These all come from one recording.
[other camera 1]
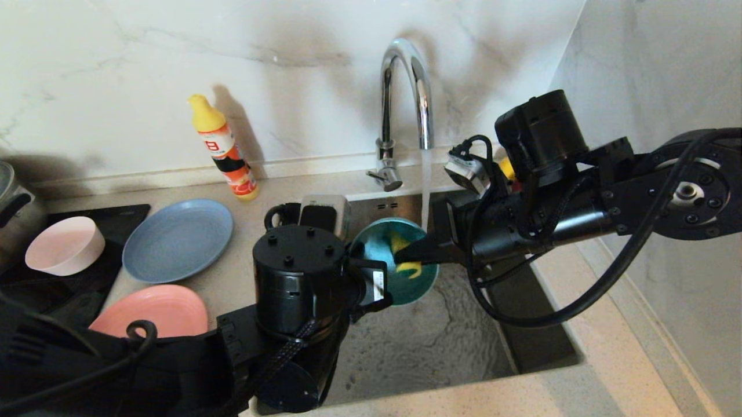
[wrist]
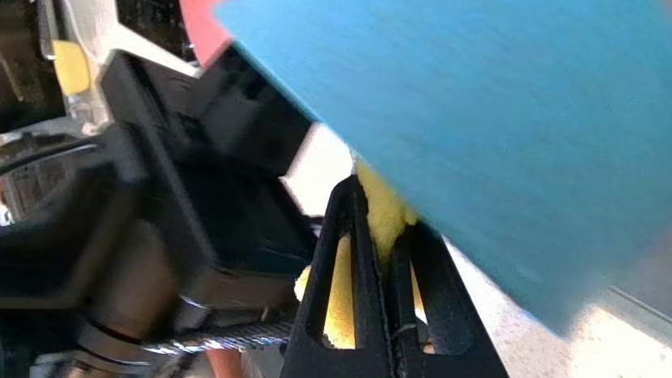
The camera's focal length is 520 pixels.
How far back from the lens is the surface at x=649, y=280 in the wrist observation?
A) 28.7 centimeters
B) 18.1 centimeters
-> A
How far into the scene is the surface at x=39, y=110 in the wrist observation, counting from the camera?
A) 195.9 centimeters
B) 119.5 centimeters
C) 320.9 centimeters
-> B
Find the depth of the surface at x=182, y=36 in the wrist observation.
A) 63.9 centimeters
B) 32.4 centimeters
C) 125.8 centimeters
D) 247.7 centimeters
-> A
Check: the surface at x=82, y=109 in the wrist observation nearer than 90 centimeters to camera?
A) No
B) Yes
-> A
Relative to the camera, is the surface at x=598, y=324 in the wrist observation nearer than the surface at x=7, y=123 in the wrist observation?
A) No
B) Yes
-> B
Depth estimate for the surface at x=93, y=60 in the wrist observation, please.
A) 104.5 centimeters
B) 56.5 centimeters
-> A
